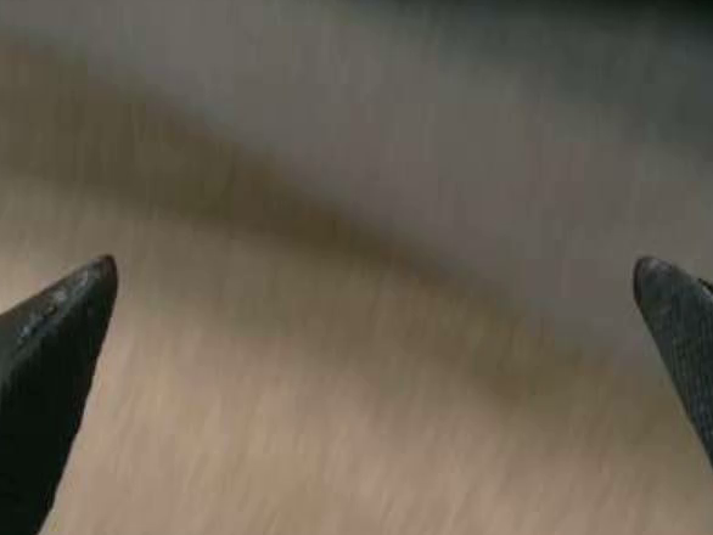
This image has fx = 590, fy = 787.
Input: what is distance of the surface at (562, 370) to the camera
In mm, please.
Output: 351 mm.
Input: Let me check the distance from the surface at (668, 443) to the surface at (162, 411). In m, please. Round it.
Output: 0.30 m.
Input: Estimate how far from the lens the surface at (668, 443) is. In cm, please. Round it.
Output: 33 cm.
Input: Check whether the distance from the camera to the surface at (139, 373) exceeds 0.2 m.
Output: Yep.
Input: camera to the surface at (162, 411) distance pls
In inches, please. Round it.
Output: 15 in.
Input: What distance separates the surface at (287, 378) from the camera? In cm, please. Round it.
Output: 38 cm.
